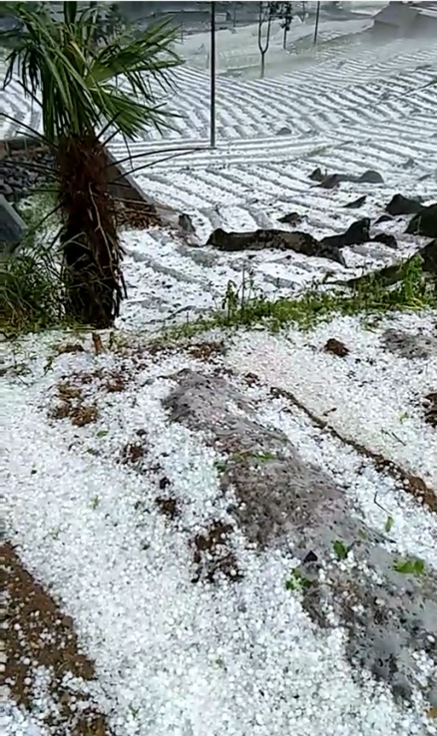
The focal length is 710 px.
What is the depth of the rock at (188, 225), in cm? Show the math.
Opposite edges: (181, 213), (190, 234)
Physical size ≈ 20.8 cm
Apparent size = √((190 − 181)² + (234 − 213)²) = 23 px
Depth = focal length × physical size / apparent size = 710 × 20.8 / 23 = 642.1 cm
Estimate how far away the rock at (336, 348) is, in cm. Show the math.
Opposite edges: (325, 343), (349, 352)
Physical size ≈ 8.9 cm
Apparent size = √((349 − 325)² + (352 − 343)²) = 26 px
Depth = focal length × physical size / apparent size = 710 × 8.9 / 26 = 243.0 cm
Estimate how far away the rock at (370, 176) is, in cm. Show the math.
Opposite edges: (357, 179), (383, 181)
Physical size ≈ 30.6 cm
Apparent size = √((383 − 357)² + (181 − 179)²) = 26 px
Depth = focal length × physical size / apparent size = 710 × 30.6 / 26 = 835.6 cm
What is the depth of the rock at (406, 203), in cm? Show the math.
Opposite edges: (385, 208), (422, 205)
Physical size ≈ 35.0 cm
Apparent size = √((422 − 385)² + (208 − 205)²) = 37 px
Depth = focal length × physical size / apparent size = 710 × 35.0 / 37 = 671.6 cm
